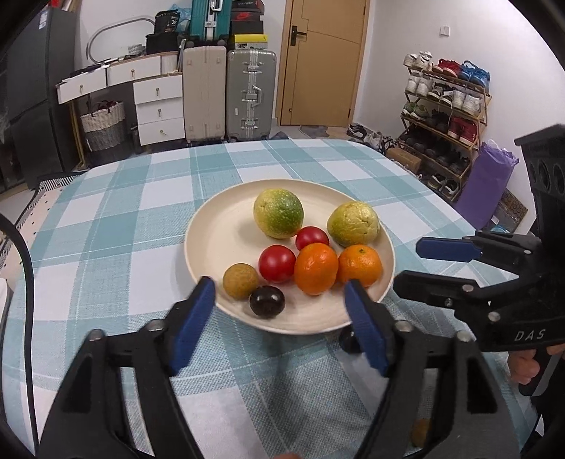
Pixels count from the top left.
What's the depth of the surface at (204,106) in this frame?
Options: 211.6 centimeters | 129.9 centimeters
129.9 centimeters
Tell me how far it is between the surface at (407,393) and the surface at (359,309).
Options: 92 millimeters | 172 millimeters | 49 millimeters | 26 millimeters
49 millimeters
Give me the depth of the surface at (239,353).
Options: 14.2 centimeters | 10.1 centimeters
14.2 centimeters
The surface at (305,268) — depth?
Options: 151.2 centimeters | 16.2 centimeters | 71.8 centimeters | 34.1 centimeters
16.2 centimeters
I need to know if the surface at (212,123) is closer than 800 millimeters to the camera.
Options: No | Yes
No
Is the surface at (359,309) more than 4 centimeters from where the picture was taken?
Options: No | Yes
Yes
